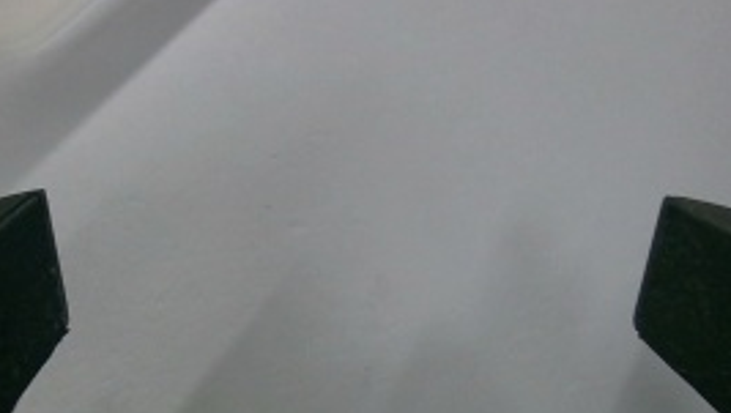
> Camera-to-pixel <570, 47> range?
About 17.1 cm from the camera.
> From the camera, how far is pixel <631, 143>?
I'd say 15.4 cm.
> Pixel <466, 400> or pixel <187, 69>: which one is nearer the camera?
That would be pixel <466, 400>.
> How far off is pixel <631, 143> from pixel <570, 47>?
About 3.4 cm, straight-line.
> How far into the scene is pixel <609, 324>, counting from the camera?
13.1 cm or so.
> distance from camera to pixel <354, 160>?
Depth: 15.5 cm.
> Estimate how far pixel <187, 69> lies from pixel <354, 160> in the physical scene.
About 6.1 cm apart.
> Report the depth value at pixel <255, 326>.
Maybe 13.4 cm.
